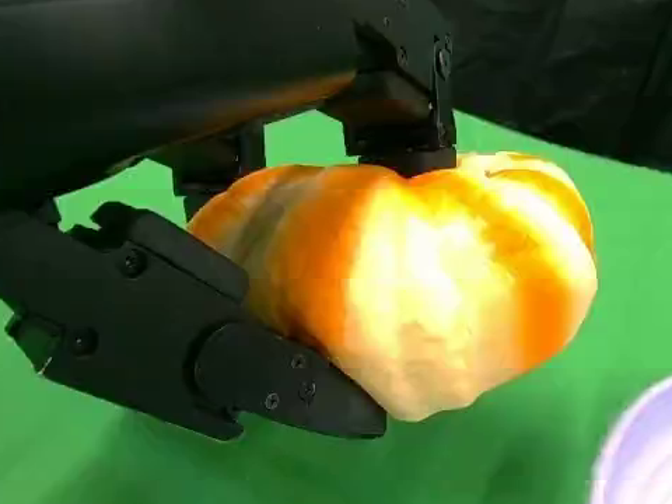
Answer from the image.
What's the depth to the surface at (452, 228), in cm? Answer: 11.8 centimeters
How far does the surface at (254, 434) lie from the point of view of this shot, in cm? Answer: 18.3 centimeters
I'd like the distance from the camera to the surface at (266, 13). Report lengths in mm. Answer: 73 millimeters
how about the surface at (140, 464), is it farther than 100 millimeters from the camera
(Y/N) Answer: Y
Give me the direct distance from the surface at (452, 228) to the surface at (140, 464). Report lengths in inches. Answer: 4.8 inches
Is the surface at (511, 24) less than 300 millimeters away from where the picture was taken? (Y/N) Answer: N
